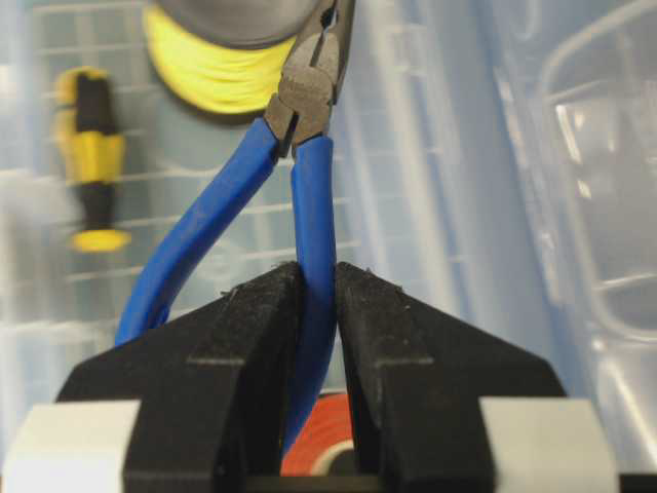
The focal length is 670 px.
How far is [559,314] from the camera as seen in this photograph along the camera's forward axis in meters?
0.358

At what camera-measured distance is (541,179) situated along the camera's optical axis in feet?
1.232

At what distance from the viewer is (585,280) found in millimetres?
363

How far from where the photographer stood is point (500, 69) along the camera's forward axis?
1.280 feet

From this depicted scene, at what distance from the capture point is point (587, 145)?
1.253ft

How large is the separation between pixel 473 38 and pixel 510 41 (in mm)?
22

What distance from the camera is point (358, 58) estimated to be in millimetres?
382

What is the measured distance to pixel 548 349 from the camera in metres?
0.353

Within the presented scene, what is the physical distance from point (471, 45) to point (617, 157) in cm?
10.6

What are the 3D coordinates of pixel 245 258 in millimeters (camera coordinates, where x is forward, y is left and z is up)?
(350, 41, -1)

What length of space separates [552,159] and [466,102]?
5.9 cm

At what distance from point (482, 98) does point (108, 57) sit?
21.2 cm

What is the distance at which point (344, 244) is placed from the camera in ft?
1.165

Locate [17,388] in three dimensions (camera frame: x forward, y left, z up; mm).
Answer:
(326, 150, -65)
